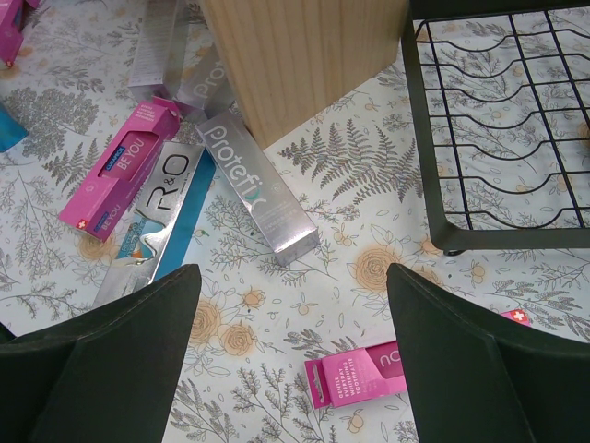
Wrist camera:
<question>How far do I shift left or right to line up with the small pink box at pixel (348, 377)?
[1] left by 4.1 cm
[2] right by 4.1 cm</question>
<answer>2</answer>
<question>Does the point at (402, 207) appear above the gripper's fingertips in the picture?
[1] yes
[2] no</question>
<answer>1</answer>
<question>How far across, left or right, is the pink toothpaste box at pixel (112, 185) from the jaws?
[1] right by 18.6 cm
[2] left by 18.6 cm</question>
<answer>2</answer>
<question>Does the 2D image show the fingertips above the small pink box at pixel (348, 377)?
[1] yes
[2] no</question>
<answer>1</answer>
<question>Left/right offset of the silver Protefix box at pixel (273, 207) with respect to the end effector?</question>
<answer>Left by 1.9 cm.</answer>
